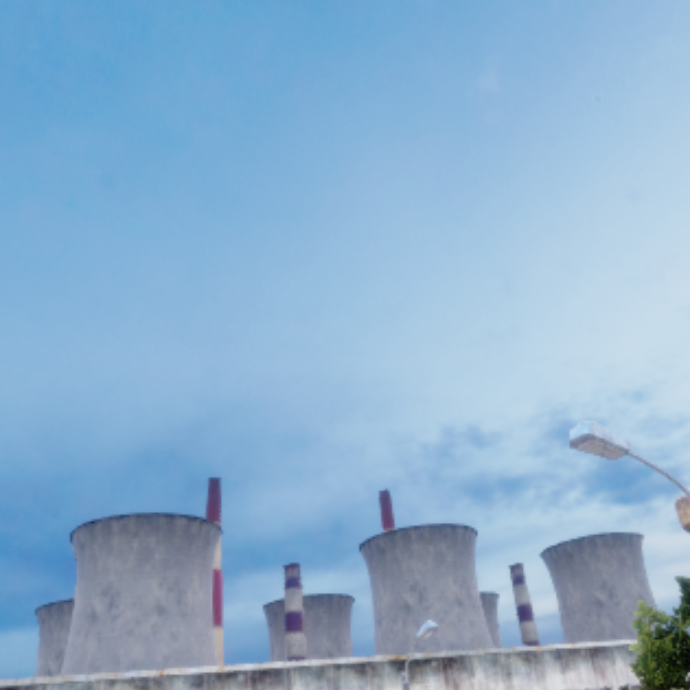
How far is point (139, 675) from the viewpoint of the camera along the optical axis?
85.1ft

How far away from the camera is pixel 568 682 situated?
33.7 meters

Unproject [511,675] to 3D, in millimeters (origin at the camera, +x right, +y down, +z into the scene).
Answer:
(8068, 15834, 32577)

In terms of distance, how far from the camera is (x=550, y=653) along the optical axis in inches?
1341

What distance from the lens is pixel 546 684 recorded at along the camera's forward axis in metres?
33.1

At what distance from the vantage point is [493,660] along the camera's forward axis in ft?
107

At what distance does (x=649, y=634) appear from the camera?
1690 centimetres

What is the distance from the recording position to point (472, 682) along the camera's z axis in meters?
31.6

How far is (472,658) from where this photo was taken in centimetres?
3218

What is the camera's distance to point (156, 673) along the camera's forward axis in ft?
86.0
